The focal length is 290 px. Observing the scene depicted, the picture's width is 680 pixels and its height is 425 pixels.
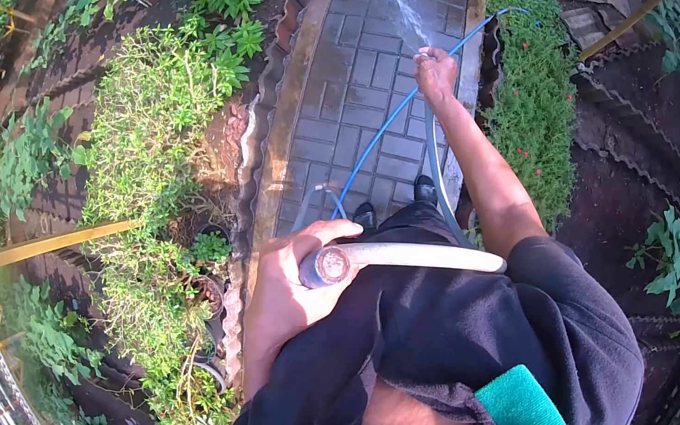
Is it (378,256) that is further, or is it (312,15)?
(312,15)

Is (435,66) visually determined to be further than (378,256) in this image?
Yes

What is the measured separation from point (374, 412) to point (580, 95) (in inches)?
77.46

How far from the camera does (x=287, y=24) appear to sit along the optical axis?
44.52 inches

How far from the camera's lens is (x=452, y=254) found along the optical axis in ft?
0.70

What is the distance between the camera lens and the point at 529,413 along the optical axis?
9.4cm

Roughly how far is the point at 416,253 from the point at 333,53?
1295 millimetres

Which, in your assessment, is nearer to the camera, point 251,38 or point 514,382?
point 514,382

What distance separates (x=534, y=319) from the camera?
15.6 centimetres

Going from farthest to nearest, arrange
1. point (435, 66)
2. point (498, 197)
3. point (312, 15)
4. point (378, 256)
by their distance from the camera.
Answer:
1. point (312, 15)
2. point (435, 66)
3. point (498, 197)
4. point (378, 256)

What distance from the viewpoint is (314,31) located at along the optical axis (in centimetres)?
121.4

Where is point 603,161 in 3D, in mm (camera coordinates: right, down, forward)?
(1462, -302, 1054)

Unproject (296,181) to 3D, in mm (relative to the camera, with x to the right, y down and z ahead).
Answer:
(-204, -148, 1333)

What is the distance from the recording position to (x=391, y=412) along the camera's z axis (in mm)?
148

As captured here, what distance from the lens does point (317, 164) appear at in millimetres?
1302

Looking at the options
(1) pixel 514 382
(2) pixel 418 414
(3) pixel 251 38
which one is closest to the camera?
(1) pixel 514 382

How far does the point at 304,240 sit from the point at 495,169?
273 millimetres

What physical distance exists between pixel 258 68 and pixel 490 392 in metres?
1.43

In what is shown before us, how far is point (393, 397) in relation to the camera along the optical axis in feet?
0.51

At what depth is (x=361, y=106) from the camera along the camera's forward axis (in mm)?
1242

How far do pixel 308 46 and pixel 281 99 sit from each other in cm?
30.2

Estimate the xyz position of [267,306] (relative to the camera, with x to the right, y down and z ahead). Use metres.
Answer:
(-0.059, 0.075, 0.216)

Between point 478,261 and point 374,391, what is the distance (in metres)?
0.14
